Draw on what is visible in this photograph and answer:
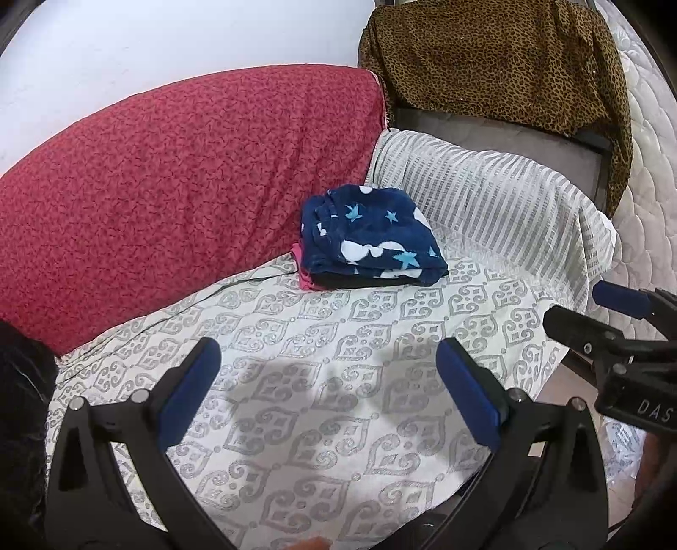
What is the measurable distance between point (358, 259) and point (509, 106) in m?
0.61

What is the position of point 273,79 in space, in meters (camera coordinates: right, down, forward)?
(-0.134, -0.465, 0.501)

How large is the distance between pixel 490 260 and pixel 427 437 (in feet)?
1.44

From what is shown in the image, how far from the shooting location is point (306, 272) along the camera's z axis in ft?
1.74

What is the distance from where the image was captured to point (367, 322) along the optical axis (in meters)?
0.45

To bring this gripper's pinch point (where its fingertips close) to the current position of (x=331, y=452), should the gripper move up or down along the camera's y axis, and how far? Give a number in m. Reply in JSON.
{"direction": "down", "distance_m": 0.180}

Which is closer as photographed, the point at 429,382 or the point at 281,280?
the point at 429,382

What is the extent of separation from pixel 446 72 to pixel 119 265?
1.02 meters

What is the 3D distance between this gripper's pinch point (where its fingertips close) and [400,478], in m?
0.23

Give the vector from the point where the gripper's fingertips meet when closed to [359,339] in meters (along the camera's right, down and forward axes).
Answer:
(0.050, 0.079, 0.290)

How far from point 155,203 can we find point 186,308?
229mm

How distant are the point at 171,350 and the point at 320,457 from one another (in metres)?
0.34

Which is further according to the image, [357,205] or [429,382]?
[357,205]

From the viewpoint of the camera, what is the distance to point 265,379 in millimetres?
360

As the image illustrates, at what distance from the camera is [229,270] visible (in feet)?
1.85

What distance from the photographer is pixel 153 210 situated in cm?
43.4

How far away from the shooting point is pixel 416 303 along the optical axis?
47.6 cm

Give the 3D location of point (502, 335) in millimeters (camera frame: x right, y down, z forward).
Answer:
(302, 113, 372)

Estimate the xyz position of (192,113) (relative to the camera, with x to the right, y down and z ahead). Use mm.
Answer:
(-291, -333, 424)

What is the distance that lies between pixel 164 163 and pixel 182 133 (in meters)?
0.07

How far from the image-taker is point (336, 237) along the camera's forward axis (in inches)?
20.52

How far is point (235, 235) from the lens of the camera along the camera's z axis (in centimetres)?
54.8

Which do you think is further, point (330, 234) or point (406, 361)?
point (330, 234)

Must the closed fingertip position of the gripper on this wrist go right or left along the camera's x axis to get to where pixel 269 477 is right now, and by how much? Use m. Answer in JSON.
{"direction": "left", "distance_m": 0.068}

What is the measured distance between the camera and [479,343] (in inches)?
14.69
